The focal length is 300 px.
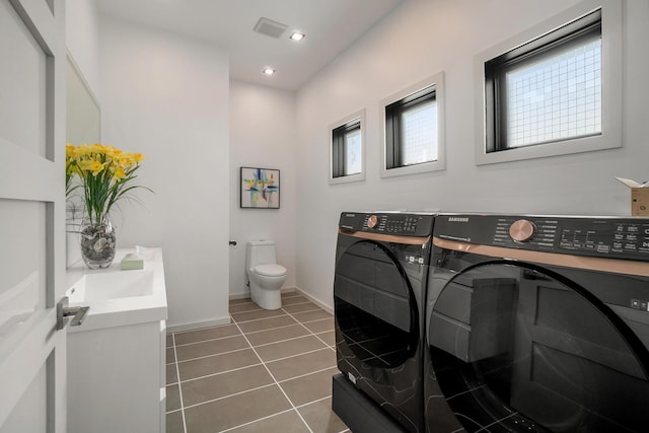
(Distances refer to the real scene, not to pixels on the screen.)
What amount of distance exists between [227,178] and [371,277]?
2.25 metres

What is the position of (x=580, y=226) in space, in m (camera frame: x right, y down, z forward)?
(0.62, 0.02, 0.74)

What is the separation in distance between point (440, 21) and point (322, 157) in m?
1.85

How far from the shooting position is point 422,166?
2.25 meters

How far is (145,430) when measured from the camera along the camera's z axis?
1032 millimetres

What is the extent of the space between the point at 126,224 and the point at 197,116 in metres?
1.24

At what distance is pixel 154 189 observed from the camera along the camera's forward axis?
2.88 metres

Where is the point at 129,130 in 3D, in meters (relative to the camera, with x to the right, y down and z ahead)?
(-1.78, -0.79, 2.77)

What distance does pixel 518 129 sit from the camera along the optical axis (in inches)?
69.5

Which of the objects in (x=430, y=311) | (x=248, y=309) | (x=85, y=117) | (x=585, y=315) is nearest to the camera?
(x=585, y=315)

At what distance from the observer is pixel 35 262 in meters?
0.66

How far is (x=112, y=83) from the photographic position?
270cm

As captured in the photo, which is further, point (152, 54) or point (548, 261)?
point (152, 54)

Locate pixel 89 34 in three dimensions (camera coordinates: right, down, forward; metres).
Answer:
(-1.73, -1.34, 2.24)

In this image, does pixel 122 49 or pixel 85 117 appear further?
pixel 122 49

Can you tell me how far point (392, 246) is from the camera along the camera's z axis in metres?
1.28

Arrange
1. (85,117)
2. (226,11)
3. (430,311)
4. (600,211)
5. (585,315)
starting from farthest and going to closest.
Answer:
(226,11) → (85,117) → (600,211) → (430,311) → (585,315)

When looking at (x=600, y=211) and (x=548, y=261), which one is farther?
(x=600, y=211)

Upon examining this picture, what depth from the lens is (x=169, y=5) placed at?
2.55m

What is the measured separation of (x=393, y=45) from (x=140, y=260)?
2.48 meters

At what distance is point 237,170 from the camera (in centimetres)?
396

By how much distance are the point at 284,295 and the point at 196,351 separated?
1.66 m

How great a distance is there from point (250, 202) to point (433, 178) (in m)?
2.53
